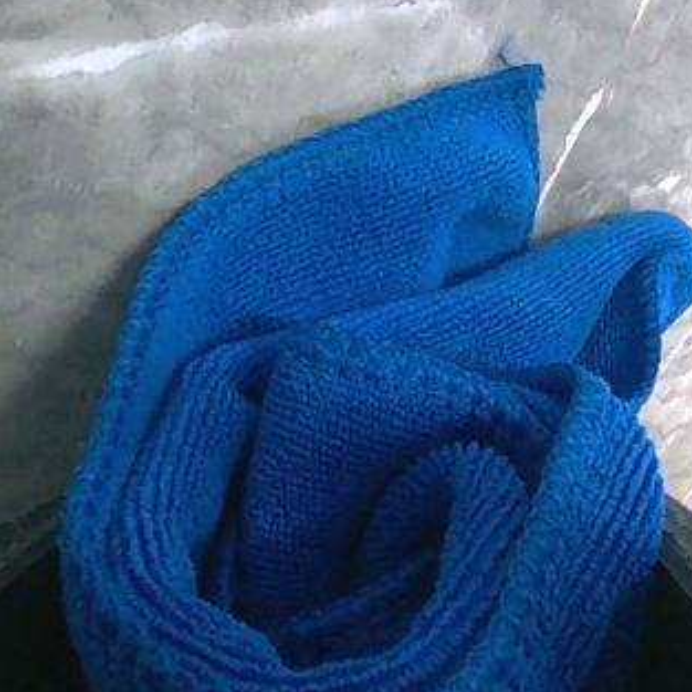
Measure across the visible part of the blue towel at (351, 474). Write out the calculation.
Actual size ~ 6.6 cm
Opposite edges: (93, 435), (662, 521)
Size in pixels = sqrt((662 - 93)**2 + (521 - 435)**2) = 575 px
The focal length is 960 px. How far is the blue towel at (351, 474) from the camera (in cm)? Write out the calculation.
Distance from the camera = focal length * actual size / size in pixels = 960 * 6.6 / 575 = 11.0 cm
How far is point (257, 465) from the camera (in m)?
0.12
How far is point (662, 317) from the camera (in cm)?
20.0
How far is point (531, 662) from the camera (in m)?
0.09
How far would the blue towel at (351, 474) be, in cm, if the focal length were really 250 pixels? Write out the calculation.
Distance from the camera = focal length * actual size / size in pixels = 250 * 6.6 / 575 = 2.9 cm
